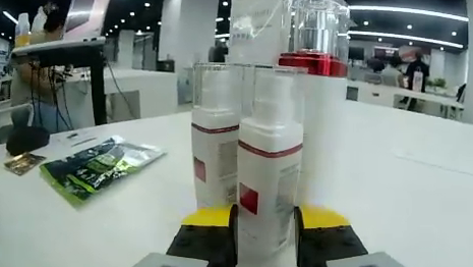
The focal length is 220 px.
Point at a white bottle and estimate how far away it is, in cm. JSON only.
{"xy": [270, 145], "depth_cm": 9.7}
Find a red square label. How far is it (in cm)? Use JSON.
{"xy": [247, 196], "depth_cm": 10.7}
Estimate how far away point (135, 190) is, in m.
0.189
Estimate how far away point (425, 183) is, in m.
0.222
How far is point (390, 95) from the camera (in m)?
1.989
